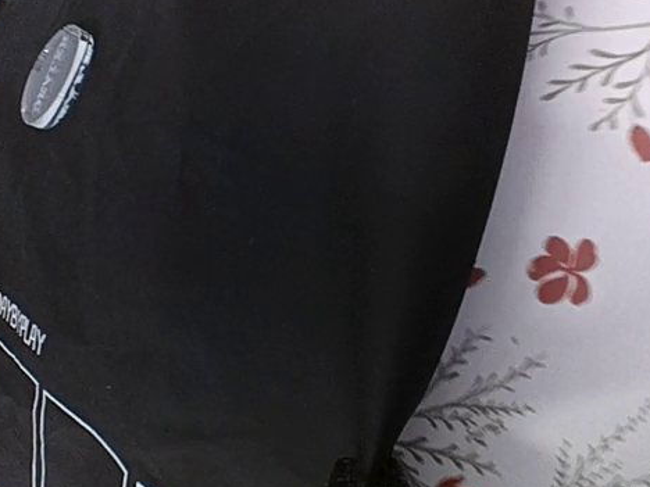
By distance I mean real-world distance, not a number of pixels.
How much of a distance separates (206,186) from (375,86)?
0.193ft

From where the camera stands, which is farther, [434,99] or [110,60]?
[110,60]

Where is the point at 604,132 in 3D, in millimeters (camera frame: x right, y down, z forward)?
(66, -26, 97)

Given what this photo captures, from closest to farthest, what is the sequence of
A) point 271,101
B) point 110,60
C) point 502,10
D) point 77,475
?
point 502,10
point 271,101
point 77,475
point 110,60

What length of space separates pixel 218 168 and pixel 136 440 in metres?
0.09

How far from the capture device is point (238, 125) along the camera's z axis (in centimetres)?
13.7

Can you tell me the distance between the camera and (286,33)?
0.13 metres

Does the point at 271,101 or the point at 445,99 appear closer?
the point at 445,99

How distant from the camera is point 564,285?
0.10 m

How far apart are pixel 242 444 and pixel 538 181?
100 millimetres

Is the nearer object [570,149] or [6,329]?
[570,149]

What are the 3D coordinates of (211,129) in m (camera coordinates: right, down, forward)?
(-0.036, -0.035, 0.143)

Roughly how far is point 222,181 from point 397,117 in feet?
0.18

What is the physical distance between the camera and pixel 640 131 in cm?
9.3

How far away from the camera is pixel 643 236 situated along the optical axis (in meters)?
0.09

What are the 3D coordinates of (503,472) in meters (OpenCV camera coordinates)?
(0.040, 0.053, 0.095)

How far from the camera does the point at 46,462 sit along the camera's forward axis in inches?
6.59

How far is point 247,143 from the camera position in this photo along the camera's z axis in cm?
13.3

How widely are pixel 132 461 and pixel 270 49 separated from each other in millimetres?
139

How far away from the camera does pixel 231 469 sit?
11.7 centimetres

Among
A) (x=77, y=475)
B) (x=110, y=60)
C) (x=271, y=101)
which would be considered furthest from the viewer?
(x=110, y=60)

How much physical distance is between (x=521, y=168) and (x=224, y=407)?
0.322 feet

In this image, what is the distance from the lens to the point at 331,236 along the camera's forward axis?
0.369 ft
